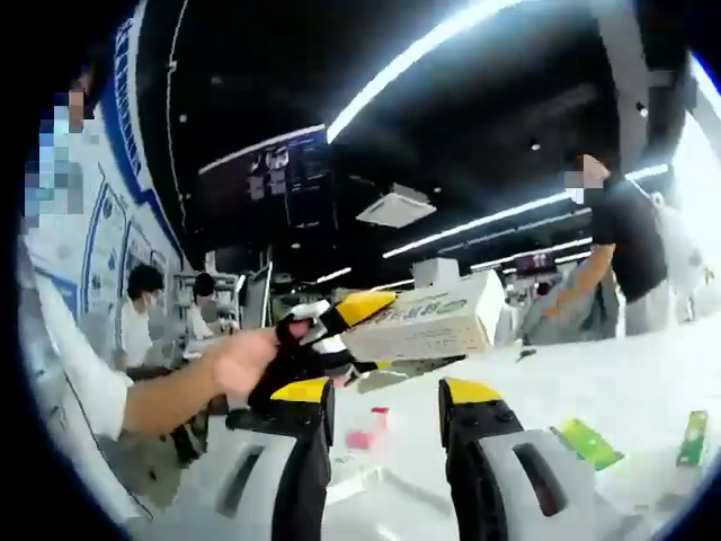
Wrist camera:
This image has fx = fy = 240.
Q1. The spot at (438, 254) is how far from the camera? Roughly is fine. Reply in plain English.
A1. The camera is separated from the spot at (438, 254) by 5.2 m.

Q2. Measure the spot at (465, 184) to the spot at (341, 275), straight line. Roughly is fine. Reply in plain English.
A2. The straight-line distance between the spot at (465, 184) and the spot at (341, 275) is 3.2 m.

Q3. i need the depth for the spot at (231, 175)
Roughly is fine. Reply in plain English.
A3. Relative to the camera, the spot at (231, 175) sits at a depth of 0.7 m.

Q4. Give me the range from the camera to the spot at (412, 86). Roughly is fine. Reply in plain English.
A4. The camera is separated from the spot at (412, 86) by 1.6 m.

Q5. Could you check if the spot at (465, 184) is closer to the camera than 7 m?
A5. yes

